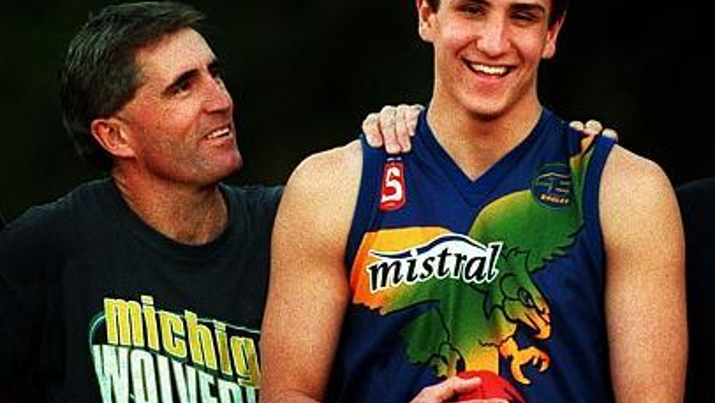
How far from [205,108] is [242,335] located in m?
0.64

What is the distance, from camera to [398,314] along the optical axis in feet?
33.5

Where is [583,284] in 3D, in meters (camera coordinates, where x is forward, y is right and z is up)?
(10.14, 0.45, -0.16)

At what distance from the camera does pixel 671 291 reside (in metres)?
10.1

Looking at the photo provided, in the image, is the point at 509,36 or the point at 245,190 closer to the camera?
the point at 509,36

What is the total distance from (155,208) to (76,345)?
48 cm

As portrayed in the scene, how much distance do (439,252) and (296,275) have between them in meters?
0.32

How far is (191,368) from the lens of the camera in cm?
1128

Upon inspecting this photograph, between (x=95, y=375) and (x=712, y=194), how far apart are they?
1.43 m

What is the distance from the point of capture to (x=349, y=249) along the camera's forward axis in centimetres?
1028

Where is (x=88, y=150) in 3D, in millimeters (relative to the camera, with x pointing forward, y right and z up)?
(12020, -630, 120)

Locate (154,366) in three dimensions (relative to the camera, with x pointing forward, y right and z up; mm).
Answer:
(11262, -447, -364)

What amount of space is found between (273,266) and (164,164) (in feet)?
4.00

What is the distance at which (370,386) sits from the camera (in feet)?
33.7

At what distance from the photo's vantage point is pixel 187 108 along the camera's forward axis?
1172cm

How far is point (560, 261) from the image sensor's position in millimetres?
10151

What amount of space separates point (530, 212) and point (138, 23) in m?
1.84

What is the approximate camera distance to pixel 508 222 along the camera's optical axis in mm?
10237

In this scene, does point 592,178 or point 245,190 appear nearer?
point 592,178

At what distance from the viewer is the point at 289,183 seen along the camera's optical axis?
10.5 meters
